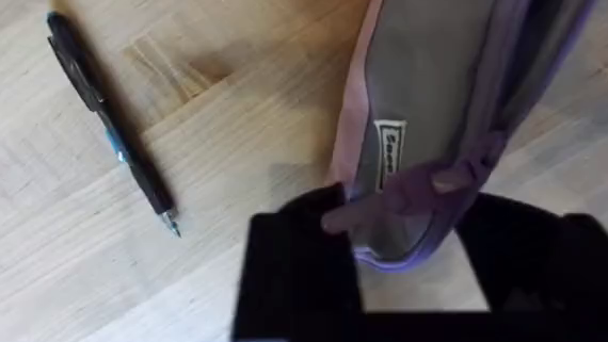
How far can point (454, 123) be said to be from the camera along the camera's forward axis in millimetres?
181

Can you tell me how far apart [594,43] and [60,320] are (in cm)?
39.1

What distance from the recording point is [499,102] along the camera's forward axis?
6.86 inches

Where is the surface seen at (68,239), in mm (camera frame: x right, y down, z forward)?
(-153, 44, 252)

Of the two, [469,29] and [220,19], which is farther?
[220,19]

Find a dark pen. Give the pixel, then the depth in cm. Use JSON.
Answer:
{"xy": [110, 121], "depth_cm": 23.3}

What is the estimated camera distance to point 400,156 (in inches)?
7.92

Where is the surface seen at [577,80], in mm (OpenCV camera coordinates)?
(174, -58, 248)

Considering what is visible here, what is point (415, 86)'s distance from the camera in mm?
197

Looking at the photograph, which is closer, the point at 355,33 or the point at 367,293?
the point at 355,33

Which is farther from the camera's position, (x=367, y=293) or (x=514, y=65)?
(x=367, y=293)

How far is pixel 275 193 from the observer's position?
0.25m

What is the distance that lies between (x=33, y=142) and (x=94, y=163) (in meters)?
0.04

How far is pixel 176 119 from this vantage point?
9.53 inches

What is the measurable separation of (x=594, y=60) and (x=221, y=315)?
294 millimetres

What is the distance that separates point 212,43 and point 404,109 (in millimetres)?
121

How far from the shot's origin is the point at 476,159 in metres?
0.17

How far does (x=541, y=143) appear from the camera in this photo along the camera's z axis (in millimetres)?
253
